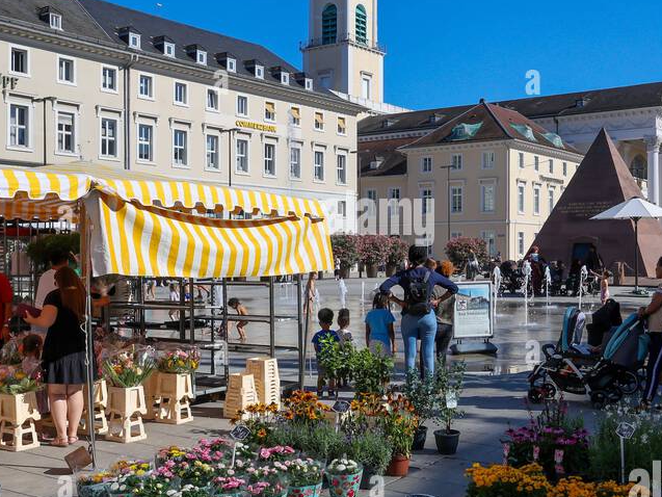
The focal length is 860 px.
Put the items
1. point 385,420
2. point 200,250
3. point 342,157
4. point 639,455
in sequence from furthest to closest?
1. point 342,157
2. point 200,250
3. point 385,420
4. point 639,455

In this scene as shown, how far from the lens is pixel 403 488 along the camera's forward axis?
23.0ft

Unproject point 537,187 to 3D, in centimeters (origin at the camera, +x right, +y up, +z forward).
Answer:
(1665, 488, 6881)

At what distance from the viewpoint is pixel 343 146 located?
62.2 m

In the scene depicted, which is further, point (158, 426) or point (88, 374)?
point (158, 426)

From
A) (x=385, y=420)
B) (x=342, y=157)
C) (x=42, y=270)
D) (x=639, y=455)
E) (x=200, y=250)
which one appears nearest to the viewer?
(x=639, y=455)

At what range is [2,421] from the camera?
8648 millimetres

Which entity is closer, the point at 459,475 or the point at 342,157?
the point at 459,475

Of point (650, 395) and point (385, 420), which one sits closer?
point (385, 420)

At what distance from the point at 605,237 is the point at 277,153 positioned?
27.0 meters

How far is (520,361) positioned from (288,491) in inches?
379

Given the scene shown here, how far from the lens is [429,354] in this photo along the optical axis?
10990mm

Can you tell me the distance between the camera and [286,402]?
8029mm

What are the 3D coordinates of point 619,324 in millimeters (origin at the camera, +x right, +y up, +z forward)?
(3560, -941, 10449)

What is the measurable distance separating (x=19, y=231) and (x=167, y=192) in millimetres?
8298

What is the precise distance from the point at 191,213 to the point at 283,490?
16.2 feet

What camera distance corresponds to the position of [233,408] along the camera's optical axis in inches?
398

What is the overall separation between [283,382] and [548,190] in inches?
2411

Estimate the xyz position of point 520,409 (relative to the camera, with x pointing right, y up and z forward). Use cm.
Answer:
(233, -198, 1050)

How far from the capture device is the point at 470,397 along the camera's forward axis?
446 inches

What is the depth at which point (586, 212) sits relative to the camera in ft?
115

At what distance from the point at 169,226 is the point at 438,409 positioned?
10.8 feet

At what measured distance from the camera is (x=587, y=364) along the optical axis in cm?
1044
